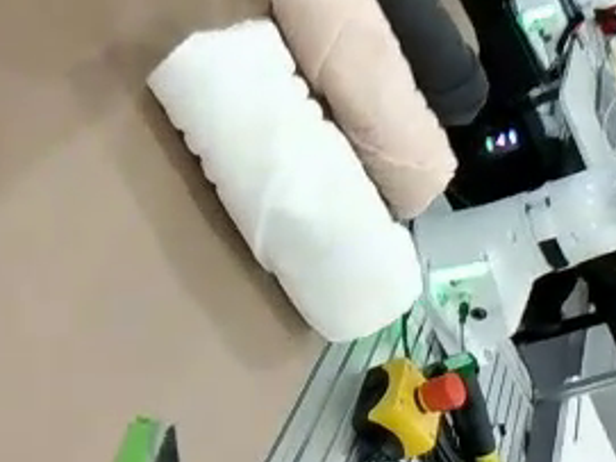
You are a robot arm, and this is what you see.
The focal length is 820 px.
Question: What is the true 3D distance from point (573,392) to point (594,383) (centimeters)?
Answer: 3.6 centimeters

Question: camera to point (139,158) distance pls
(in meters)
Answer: 0.459 meters

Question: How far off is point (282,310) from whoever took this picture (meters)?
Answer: 0.530 meters

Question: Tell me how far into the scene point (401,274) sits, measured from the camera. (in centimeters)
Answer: 50.2 centimeters

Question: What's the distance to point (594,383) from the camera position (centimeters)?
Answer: 124.2 centimeters

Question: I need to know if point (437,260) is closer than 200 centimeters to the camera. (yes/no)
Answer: Yes

